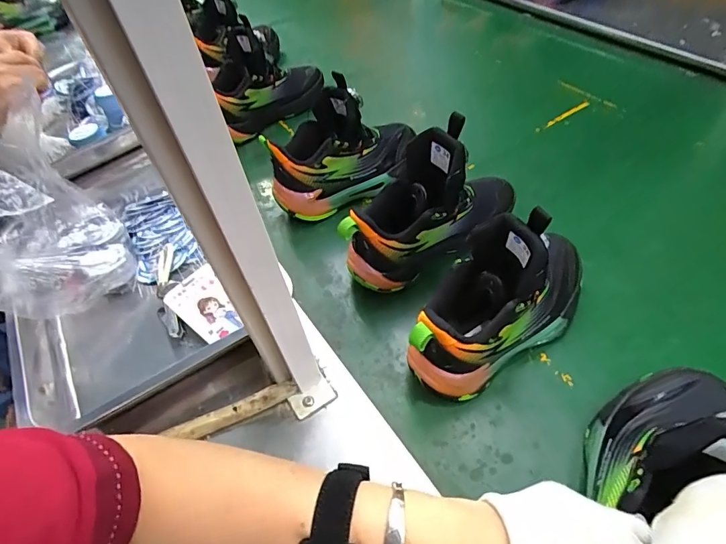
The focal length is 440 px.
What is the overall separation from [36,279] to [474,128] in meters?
1.026

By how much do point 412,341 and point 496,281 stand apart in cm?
10.1

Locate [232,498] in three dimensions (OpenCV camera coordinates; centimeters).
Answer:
(-7.5, 13.0, 24.9)

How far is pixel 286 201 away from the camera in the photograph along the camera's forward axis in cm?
58.2

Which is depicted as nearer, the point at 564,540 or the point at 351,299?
the point at 564,540

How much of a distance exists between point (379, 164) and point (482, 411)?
1.160 feet

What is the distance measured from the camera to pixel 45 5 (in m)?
1.044

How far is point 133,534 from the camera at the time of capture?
0.249 m

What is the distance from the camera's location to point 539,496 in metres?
0.264

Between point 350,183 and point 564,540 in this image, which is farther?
point 350,183

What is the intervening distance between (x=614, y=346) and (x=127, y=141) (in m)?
0.718

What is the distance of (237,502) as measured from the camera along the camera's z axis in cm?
24.8

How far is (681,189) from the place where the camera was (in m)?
0.582

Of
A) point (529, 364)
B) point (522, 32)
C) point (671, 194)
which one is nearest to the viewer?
point (529, 364)

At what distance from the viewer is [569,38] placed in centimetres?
91.1

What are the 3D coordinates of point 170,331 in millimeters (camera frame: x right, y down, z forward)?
(-205, 63, 462)

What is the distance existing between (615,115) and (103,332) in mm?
808

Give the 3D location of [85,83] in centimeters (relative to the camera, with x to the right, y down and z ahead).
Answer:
(-50.4, -34.3, 79.1)

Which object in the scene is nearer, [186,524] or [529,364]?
[186,524]

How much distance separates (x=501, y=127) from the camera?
3.714ft

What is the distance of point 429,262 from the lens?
521mm

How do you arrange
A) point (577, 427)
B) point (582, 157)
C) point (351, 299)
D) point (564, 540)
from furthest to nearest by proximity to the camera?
point (582, 157) → point (351, 299) → point (577, 427) → point (564, 540)

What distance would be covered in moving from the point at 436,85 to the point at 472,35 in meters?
0.133
